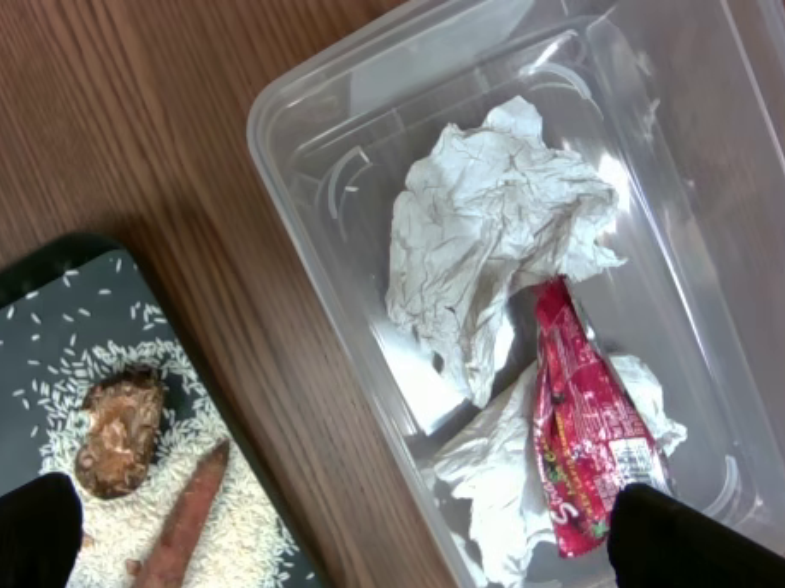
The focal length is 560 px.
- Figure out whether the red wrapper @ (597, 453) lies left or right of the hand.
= right
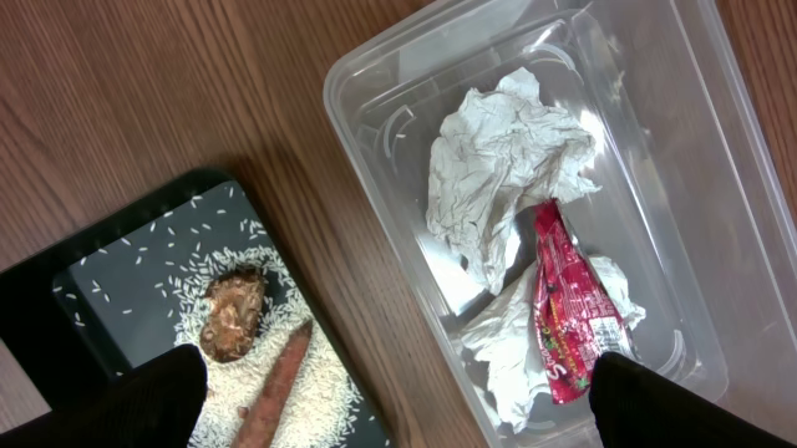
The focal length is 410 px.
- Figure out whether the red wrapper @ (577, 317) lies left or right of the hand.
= right
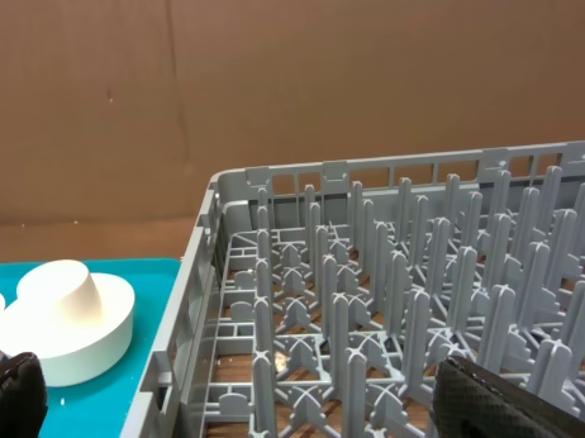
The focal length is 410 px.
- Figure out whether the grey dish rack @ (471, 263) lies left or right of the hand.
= right
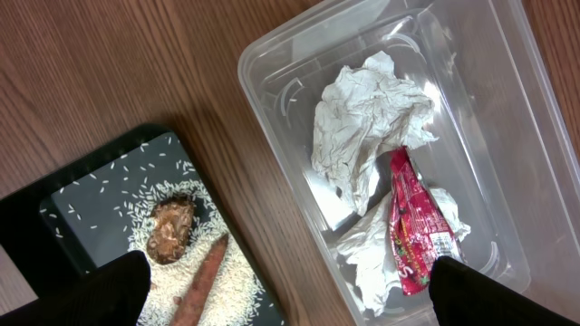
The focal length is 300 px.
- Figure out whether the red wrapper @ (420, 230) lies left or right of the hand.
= right
